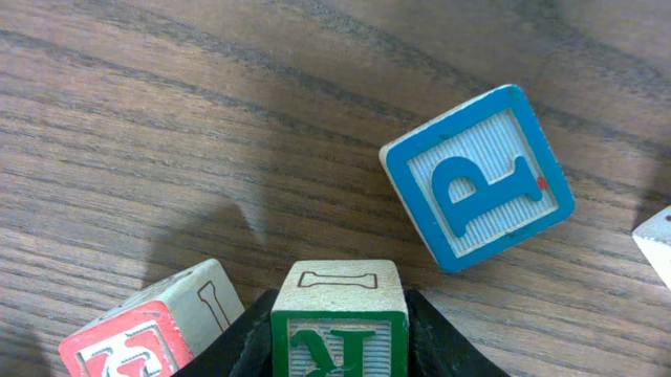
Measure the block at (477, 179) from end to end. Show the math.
True span ≈ 3.0 cm
Edges: (409, 214), (548, 144)
Span in pixels = sqrt((548 - 409)^2 + (214 - 144)^2) = 156 px
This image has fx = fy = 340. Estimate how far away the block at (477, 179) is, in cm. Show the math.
Distance from the camera = focal length * true span / span in pixels = 340 * 3.0 / 156 = 6.5 cm
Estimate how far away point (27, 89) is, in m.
0.10
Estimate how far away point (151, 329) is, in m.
0.08
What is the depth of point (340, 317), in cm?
7.2
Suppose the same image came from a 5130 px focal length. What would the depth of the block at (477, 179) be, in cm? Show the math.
Distance from the camera = focal length * true span / span in pixels = 5130 * 3.0 / 156 = 98.7 cm
